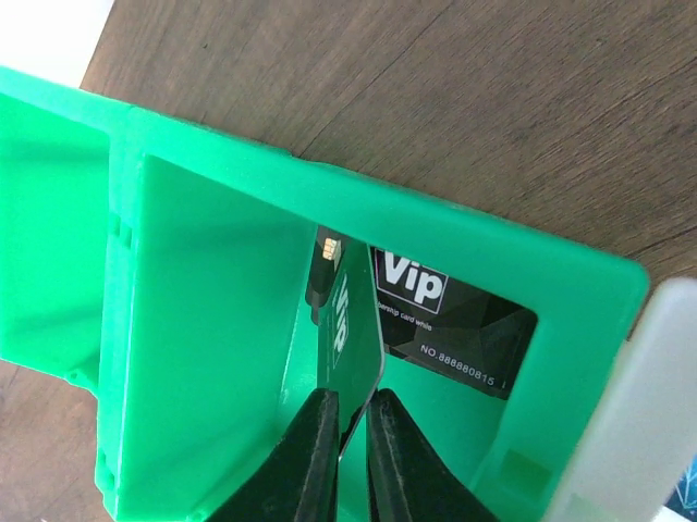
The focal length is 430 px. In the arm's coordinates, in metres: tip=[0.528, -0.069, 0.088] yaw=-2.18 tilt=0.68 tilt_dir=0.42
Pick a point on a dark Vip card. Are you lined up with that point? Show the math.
Dark Vip card: at (452, 320)
Where the gripper would land if it went straight down: (457, 345)
Gap right in the image ≈ -0.002 m
Gap up in the image ≈ 0.008 m
Image right, in the arm's axes = (cos(yaw), sin(yaw)) = (cos(-2.18), sin(-2.18)) = (-0.572, -0.820)
Image up, in the arm's axes = (-sin(yaw), cos(yaw)) = (0.820, -0.572)
Move = gap right * image right + gap up * image up = -0.002 * (-0.572, -0.820) + 0.008 * (0.820, -0.572) = (0.008, -0.003) m
Target = tip + move = (0.528, -0.069) + (0.008, -0.003) = (0.536, -0.072) m
Distance to move = sqrt(0.008^2 + (-0.003)^2) = 0.009 m
Lined up (within 0.02 m)? 0.009 < 0.02, so yes
